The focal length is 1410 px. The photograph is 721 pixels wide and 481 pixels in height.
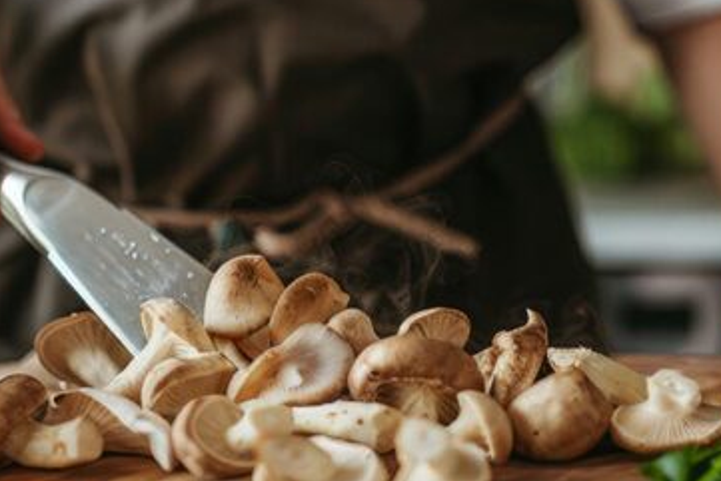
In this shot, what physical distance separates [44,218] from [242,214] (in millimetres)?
428

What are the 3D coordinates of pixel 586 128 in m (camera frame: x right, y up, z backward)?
(0.46, 0.23, -2.91)

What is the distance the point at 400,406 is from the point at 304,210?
571 mm

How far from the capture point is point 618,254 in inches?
100

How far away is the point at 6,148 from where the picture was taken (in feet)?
3.83

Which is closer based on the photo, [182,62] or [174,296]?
[174,296]

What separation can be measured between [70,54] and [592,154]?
5.13ft

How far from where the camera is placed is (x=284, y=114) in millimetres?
1494

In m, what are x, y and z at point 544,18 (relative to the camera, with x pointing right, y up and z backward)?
(0.21, 0.25, -1.62)

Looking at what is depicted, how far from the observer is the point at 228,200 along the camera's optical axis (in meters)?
1.53

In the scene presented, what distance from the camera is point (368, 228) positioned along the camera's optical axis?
5.07 feet

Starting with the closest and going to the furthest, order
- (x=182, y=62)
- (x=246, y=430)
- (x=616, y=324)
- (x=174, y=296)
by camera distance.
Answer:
(x=246, y=430) → (x=174, y=296) → (x=182, y=62) → (x=616, y=324)

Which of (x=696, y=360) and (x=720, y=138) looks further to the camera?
(x=720, y=138)

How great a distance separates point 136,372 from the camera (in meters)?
1.04

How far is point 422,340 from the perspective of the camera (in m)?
0.97

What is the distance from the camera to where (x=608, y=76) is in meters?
3.21

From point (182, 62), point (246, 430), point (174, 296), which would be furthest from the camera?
point (182, 62)

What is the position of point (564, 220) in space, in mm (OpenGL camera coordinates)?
(241, 24, -1681)

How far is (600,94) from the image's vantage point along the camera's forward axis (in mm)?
3118

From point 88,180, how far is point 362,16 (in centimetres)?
35

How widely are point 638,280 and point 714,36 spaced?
82cm

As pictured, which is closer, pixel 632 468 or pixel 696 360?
pixel 632 468

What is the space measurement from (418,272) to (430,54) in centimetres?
24
